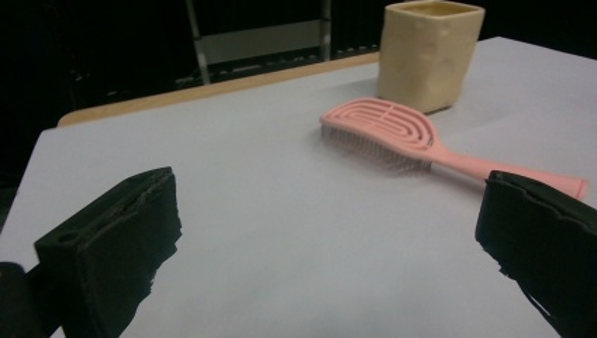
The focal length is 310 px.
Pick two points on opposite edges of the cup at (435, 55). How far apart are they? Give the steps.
Real span ≈ 9.9 cm
Endpoints: (380, 49), (469, 60)
Span in the image = √((469 − 380)² + (60 − 49)²) = 90 px
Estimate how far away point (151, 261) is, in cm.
7.4
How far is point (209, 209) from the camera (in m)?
0.25
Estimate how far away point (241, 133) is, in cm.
35.0
